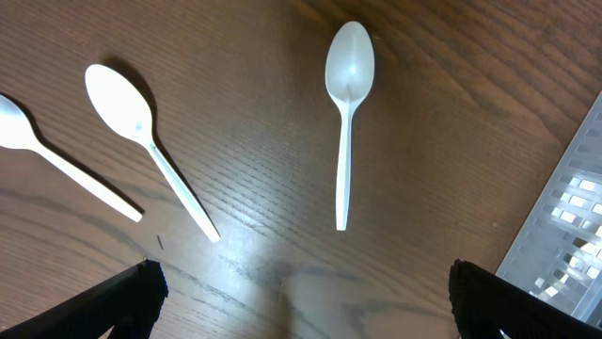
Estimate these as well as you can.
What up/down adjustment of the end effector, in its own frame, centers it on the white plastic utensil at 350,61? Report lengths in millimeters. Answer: 44 mm up
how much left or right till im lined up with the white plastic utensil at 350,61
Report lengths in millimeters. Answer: 37 mm to the right
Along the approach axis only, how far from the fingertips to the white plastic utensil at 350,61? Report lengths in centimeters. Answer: roughly 17.6 cm
